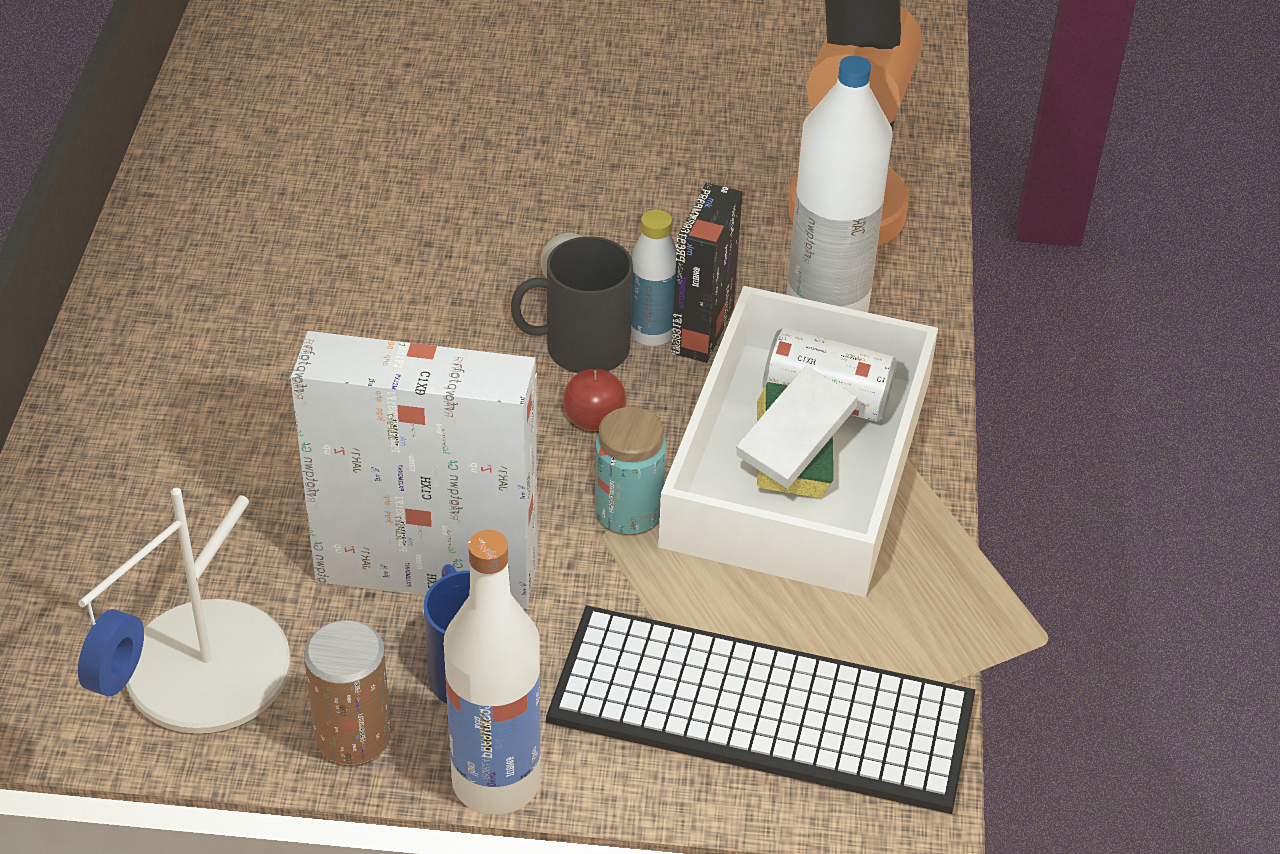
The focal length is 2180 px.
Looking through the camera, the box at x=706, y=272 is about 2.14 m away.
Looking through the camera, the can at x=836, y=366 is about 2.12 m away.
When the surface at x=764, y=157 and the surface at x=201, y=662 are compared by camera distance, the farther is the surface at x=764, y=157.
The camera's distance to the mug at x=581, y=314 comes out to 2.16 m.
